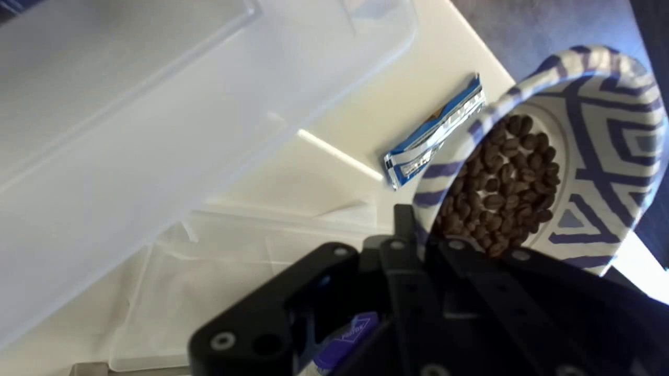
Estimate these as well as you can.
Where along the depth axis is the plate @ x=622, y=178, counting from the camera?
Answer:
Depth: 7.4 in.
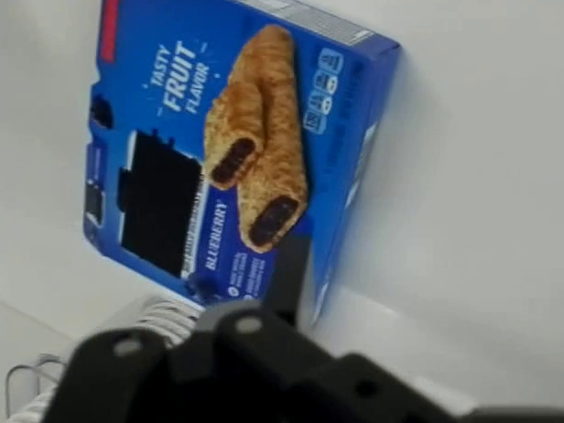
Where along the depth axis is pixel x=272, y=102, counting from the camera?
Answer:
Depth: 13.1 in.
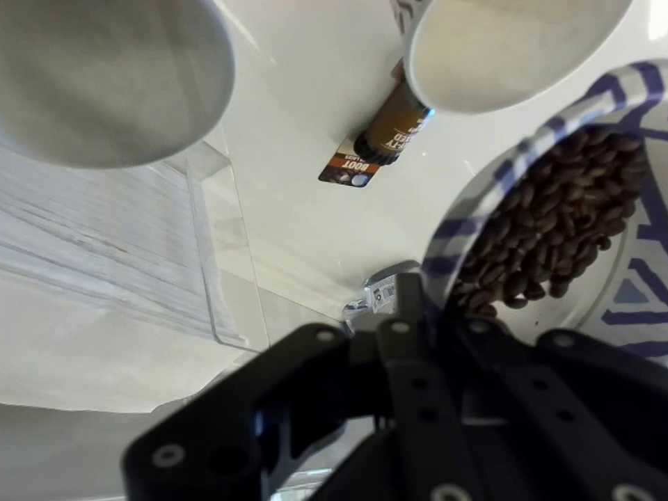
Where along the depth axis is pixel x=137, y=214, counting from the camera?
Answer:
Depth: 11.8 in.
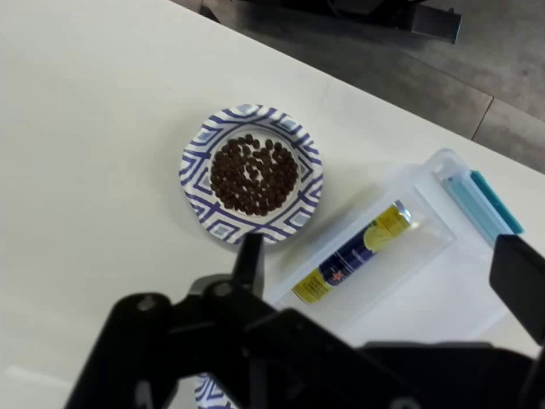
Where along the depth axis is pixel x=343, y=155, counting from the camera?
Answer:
Depth: 18.7 in.
